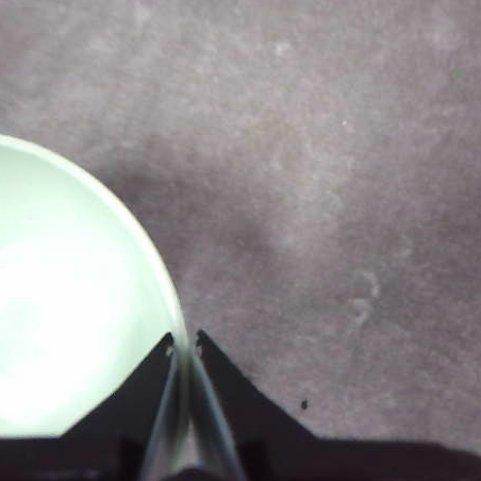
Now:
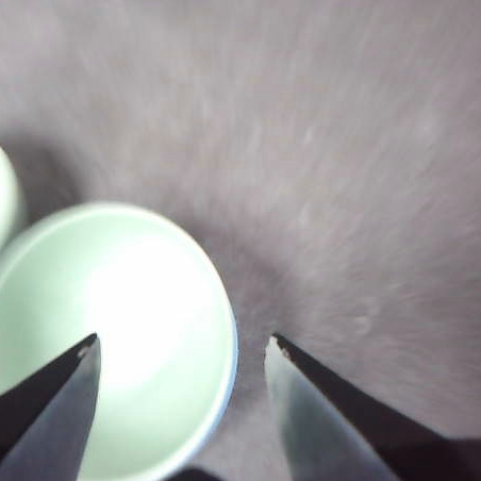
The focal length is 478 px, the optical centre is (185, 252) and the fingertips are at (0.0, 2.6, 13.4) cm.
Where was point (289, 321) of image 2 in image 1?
[260, 308]
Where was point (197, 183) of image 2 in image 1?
[129, 117]
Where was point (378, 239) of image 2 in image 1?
[380, 189]
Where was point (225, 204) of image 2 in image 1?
[168, 146]
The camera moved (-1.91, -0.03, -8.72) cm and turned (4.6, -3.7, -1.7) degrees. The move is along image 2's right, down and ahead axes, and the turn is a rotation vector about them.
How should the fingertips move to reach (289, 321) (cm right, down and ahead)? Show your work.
Same point in image 1: (260, 308)
Lens distortion: small
Without the rotation = (260, 308) rotated by (-4.6, 3.7, 1.7) degrees = (291, 351)
Disparity in y = 351 − 321 = 30 px
Pixels from centre = 351 − 252 = 99 px
Depth = (focal length × move down − pixels from centre × move ahead) / disparity = (478 × (-0.03) − 99 × (-8.72)) / 30 = (-14.34 − (-863.28)) / 30 = 848.94 / 30 = 28.3 cm
Right of the camera = (x − centre x) × depth / focal length = (289 − 185) × 28.3 / 478 = 6.2 cm
Down from the camera = (y − centre y) × depth / focal length = (321 − 252) × 28.3 / 478 = 4.1 cm
Offset = (right, down, depth) − fingertips = (6.2, 4.1, 28.3) − (0.0, 2.6, 13.4) = (6.2, 1.5, 14.9) cm
Between the fingers? no
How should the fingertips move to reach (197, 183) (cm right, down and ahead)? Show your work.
Same point in image 1: (129, 117)
Lens distortion: small
Without the rotation = (129, 117) rotated by (-4.6, 3.7, 1.7) degrees = (164, 157)
Disparity in x = 164 − 197 = -33 px
Pixels from centre = 164 − 185 = -21 px
Depth = (focal length × move right − pixels from centre × move ahead) / disparity = (478 × (-1.91) − (-21) × (-8.72)) / (-33) = (-912.98 − 183.12) / (-33) = -1096.1 / (-33) = 33.2 cm
Right of the camera = (x − centre x) × depth / focal length = (197 − 185) × 33.2 / 478 = 0.8 cm
Down from the camera = (y − centre y) × depth / focal length = (183 − 252) × 33.2 / 478 = -4.8 cm
Offset = (right, down, depth) − fingertips = (0.8, -4.8, 33.2) − (0.0, 2.6, 13.4) = (0.8, -7.4, 19.8) cm
Between the fingers? no
